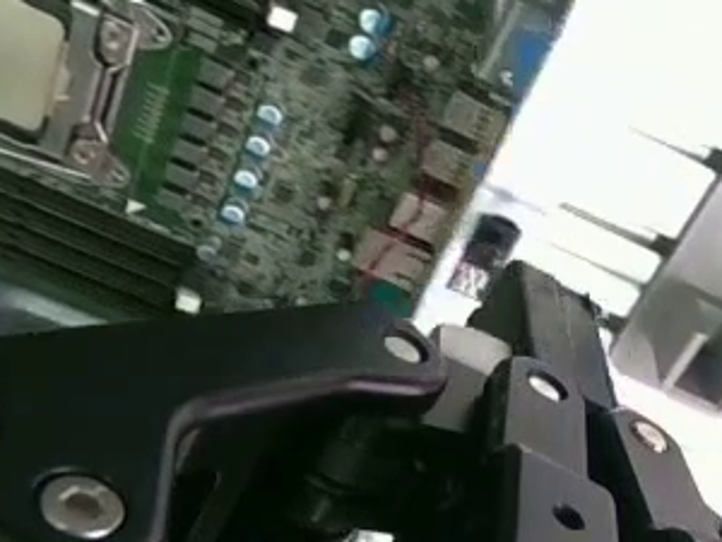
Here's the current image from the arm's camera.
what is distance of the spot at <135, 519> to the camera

3.0 inches.

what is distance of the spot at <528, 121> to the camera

7.3 inches.

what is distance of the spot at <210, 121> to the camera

13.9 inches.

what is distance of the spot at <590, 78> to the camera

7.1 inches.

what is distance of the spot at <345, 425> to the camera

4.3 inches.

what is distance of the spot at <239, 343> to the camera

4.1 inches.

